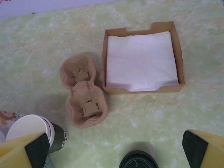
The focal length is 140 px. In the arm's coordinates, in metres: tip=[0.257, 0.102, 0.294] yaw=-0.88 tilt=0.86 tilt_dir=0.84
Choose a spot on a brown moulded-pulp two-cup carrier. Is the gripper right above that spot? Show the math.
Brown moulded-pulp two-cup carrier: pixel (81, 93)
Spot straight below the gripper: (134, 142)
Error right in the image: about -0.129 m
Error up in the image: about 0.123 m
Image right, in the arm's axes = (cos(yaw), sin(yaw)) = (cos(-0.88), sin(-0.88)) = (0.637, -0.771)
Image up, in the arm's axes = (-sin(yaw), cos(yaw)) = (0.771, 0.637)
Move = error right * image right + error up * image up = -0.129 * (0.637, -0.771) + 0.123 * (0.771, 0.637) = (0.013, 0.178) m
Target = tip + move = (0.257, 0.102) + (0.013, 0.178) = (0.270, 0.280) m
Length of the move = sqrt(0.013^2 + 0.178^2) = 0.178 m
Lined up (within 0.02 m)? 0.178 >= 0.02, so no
